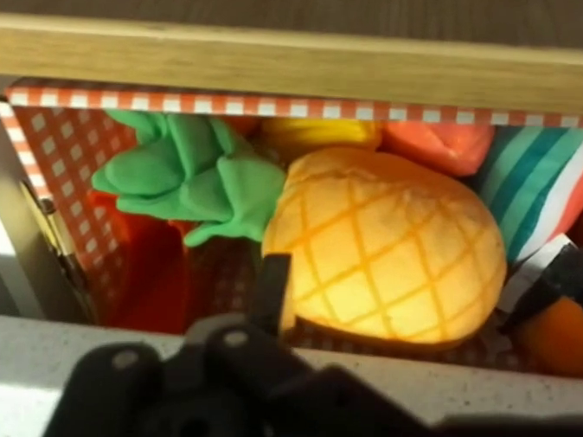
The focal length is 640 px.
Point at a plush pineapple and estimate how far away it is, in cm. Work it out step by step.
Pixel: (388, 235)
Edges: (274, 214), (501, 286)
Apparent size = sqrt((501 - 274)**2 + (286 - 214)**2) = 238 px
Physical size ~ 9.1 cm
Depth = focal length * physical size / apparent size = 640 * 9.1 / 238 = 24.5 cm
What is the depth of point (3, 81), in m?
0.246
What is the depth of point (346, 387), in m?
0.095
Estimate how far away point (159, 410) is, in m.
0.108
